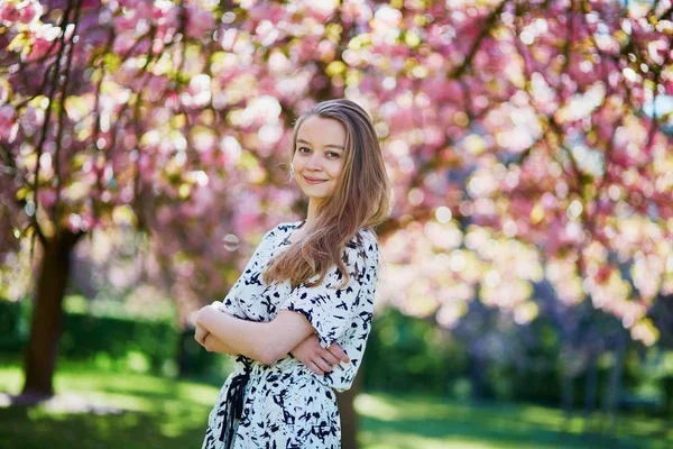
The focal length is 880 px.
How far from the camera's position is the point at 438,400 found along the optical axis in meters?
21.3

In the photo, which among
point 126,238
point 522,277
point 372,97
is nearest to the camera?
point 372,97

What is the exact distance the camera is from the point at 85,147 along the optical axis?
209 inches

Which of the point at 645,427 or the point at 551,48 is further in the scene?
the point at 645,427

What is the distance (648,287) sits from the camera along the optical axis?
24.7ft

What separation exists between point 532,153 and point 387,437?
19.0 feet

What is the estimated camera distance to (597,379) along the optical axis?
2006 centimetres

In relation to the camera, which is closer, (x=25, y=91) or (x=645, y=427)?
(x=25, y=91)

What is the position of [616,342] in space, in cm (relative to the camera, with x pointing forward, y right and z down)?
(1502, 479, 203)

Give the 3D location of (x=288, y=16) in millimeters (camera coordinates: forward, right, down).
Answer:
(5426, -295, -1286)

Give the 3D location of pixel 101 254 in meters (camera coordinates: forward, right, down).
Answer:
(21.30, -5.70, 0.72)

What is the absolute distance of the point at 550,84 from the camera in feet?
16.9

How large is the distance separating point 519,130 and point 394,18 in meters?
2.86

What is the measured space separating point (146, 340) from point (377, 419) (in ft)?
28.3

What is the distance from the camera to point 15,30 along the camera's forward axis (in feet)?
12.5

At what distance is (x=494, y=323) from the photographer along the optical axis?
21.1 m

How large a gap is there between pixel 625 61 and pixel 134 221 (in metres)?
3.56

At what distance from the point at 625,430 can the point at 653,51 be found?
13.8 meters

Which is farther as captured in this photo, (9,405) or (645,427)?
(645,427)

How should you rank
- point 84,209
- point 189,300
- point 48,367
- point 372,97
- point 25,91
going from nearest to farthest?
point 25,91, point 84,209, point 372,97, point 48,367, point 189,300

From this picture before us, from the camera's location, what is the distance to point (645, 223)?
716cm

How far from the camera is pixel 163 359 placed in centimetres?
2181

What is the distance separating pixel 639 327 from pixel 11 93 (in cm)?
585
